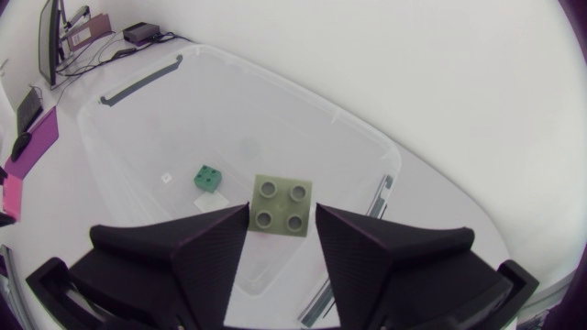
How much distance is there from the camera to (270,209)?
4.98 inches

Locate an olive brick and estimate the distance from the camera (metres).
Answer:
(282, 206), 0.127 metres

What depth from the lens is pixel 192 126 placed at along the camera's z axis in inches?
14.89

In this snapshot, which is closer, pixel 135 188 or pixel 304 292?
pixel 304 292

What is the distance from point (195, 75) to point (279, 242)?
0.46 metres

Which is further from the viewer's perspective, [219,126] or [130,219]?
[219,126]

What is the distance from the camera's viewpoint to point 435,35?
0.25 meters

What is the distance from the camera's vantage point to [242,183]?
0.32 metres

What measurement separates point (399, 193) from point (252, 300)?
12.09 inches

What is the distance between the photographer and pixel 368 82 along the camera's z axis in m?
0.41

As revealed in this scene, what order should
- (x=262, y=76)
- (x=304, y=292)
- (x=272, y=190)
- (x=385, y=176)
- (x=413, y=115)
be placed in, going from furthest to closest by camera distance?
(x=262, y=76) > (x=413, y=115) > (x=304, y=292) > (x=385, y=176) > (x=272, y=190)

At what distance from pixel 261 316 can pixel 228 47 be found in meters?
0.67

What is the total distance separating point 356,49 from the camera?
37.4 cm

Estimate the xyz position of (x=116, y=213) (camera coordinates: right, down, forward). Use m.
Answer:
(-0.270, 0.094, 0.244)

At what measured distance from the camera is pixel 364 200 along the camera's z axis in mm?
328

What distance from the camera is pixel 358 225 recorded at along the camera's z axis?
77mm

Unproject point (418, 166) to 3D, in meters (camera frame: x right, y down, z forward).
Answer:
(0.299, 0.027, 0.400)

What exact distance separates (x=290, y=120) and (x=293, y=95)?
90 mm
